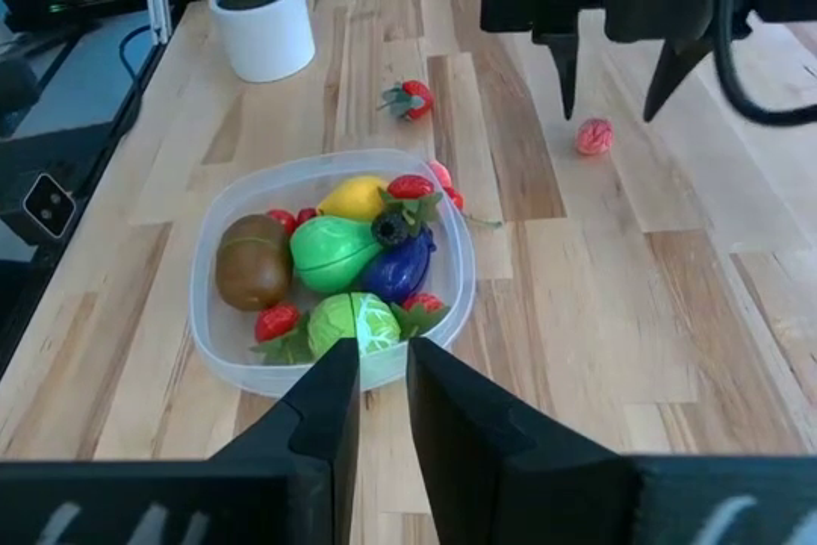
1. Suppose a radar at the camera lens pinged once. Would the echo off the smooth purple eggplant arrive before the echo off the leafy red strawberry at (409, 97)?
yes
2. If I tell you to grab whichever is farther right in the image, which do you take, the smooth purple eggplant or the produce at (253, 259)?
the smooth purple eggplant
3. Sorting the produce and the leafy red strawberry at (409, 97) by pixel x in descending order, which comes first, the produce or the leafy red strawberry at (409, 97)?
the leafy red strawberry
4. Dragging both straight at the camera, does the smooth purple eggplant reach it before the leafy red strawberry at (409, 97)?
yes
